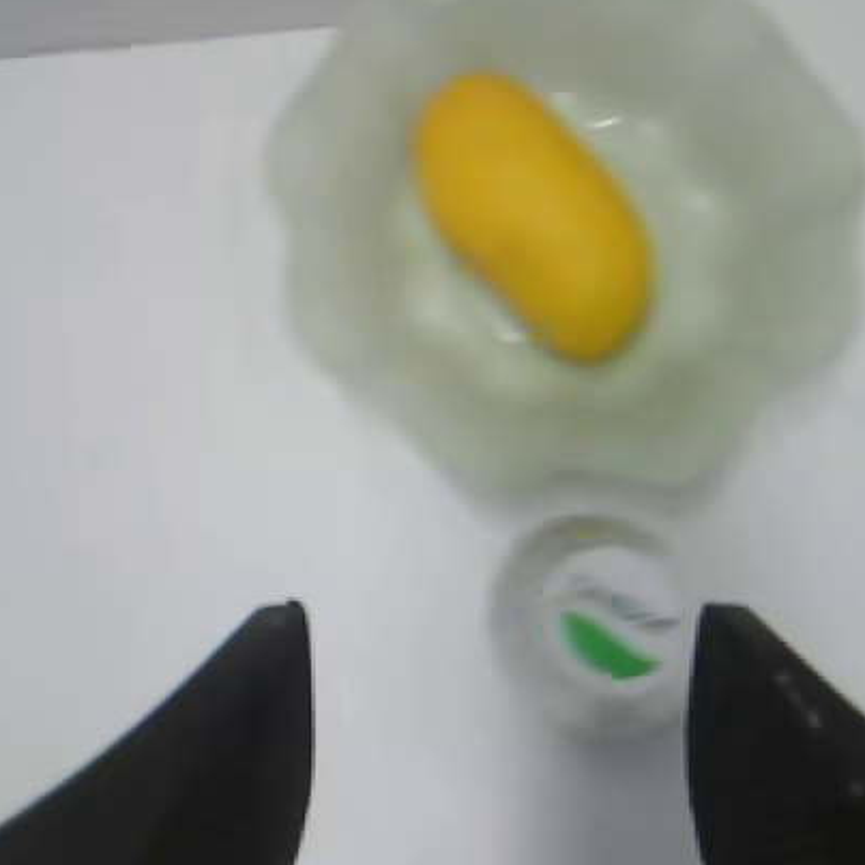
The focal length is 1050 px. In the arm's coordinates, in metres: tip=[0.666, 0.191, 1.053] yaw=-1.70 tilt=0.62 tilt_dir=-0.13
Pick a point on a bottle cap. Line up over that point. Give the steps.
Bottle cap: pixel (612, 636)
Going straight down, the gripper lands at: (482, 670)
Error right in the image ≈ 0.047 m
Error up in the image ≈ 0.012 m
Image right, in the arm's axes = (cos(yaw), sin(yaw)) = (cos(-1.70), sin(-1.70)) = (-0.129, -0.992)
Image up, in the arm's axes = (-sin(yaw), cos(yaw)) = (0.992, -0.129)
Move = error right × image right + error up × image up = 0.047 × (-0.129, -0.992) + 0.012 × (0.992, -0.129) = (0.006, -0.048) m
Target = tip + move = (0.666, 0.191) + (0.006, -0.048) = (0.672, 0.143) m
Distance to move = √(0.006² + (-0.048)²) = 0.048 m
Already lined up (within 0.02 m)? 0.048 ≥ 0.02, so no
